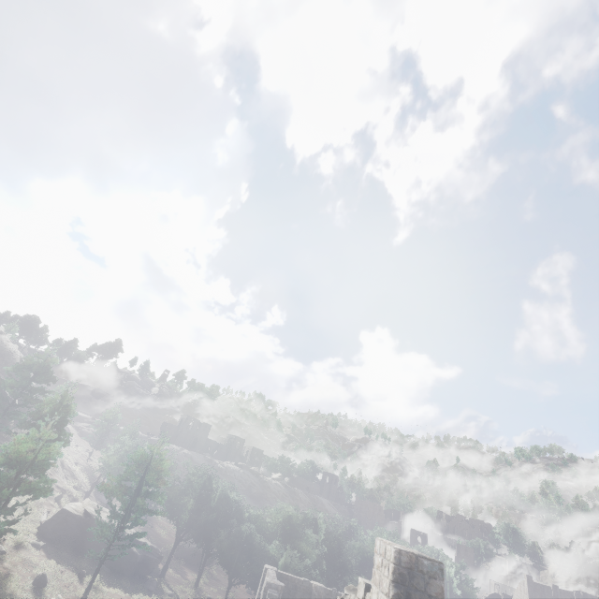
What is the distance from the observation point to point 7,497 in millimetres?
18109

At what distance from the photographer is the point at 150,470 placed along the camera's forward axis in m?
27.2

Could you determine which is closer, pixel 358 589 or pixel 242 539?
pixel 358 589

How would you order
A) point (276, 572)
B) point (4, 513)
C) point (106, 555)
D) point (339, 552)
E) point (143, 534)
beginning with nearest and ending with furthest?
point (4, 513) → point (106, 555) → point (143, 534) → point (276, 572) → point (339, 552)

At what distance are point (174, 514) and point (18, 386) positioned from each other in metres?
25.2

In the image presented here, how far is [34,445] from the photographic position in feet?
64.4

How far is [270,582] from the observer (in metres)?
25.3

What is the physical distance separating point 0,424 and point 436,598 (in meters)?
48.4

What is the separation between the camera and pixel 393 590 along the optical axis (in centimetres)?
714

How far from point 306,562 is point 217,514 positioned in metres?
13.5

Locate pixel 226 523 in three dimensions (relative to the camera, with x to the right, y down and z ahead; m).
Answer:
(-9.94, 30.31, 40.50)

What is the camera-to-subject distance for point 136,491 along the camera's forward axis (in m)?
26.1

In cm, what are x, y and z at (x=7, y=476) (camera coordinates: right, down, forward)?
(-1816, 1101, 1859)

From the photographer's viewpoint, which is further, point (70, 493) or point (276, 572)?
point (70, 493)

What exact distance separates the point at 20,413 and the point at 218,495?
26610 millimetres

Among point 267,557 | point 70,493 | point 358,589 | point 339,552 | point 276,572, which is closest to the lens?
point 358,589

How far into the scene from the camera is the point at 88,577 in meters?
25.2

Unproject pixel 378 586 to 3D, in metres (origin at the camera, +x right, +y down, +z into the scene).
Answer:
(2.05, 7.42, 7.75)

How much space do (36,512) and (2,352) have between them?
30050 mm

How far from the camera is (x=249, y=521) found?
40000 millimetres

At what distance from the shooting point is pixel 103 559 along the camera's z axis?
22922 millimetres

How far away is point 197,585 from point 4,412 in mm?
31699

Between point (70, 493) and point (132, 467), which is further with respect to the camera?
point (70, 493)
